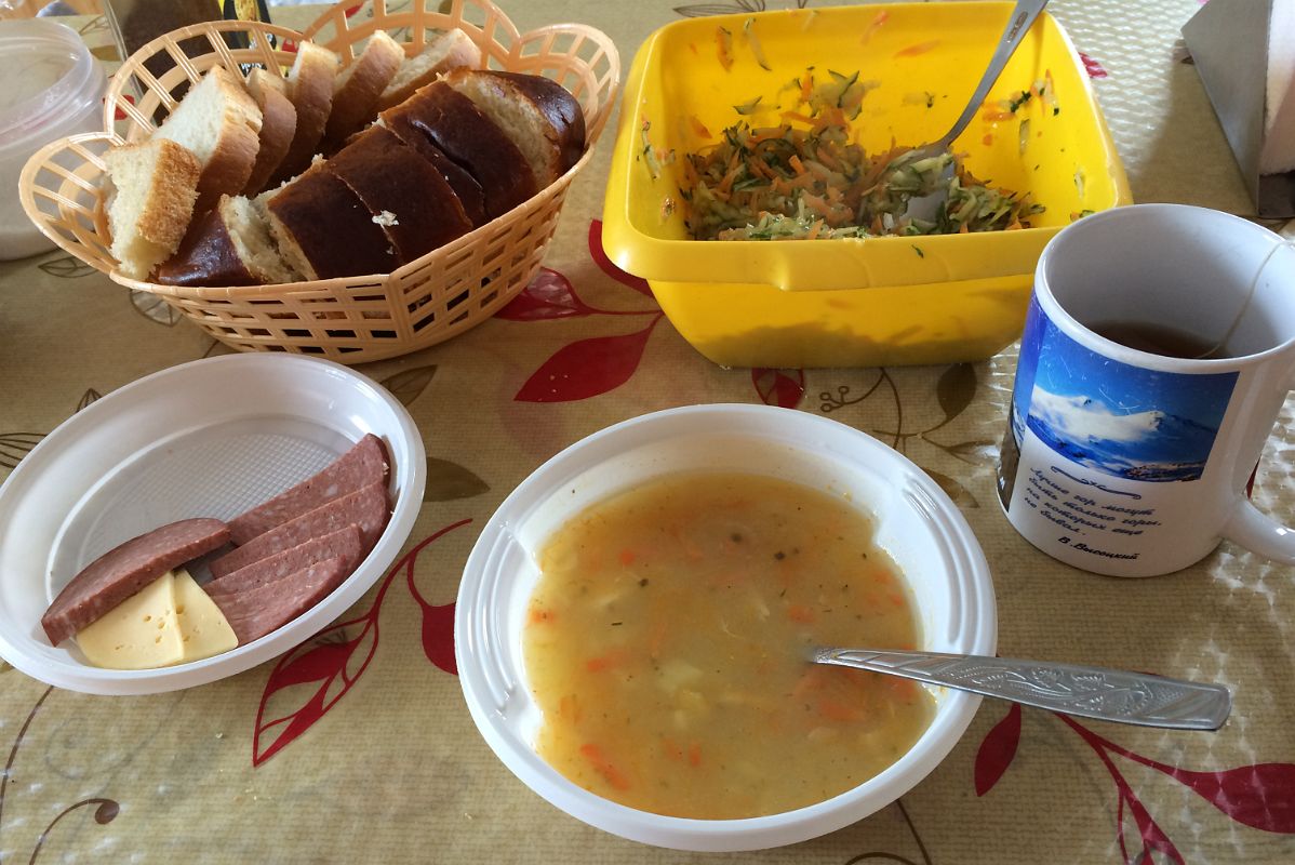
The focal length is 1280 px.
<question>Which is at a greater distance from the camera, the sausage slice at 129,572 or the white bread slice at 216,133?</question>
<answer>The white bread slice is more distant.</answer>
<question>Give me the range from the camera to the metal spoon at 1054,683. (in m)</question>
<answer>Around 0.354 m.</answer>
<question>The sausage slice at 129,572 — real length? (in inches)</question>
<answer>Roughly 2.8 in at its longest.</answer>
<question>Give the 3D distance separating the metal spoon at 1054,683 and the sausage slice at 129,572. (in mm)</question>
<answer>About 297 mm, straight-line.</answer>
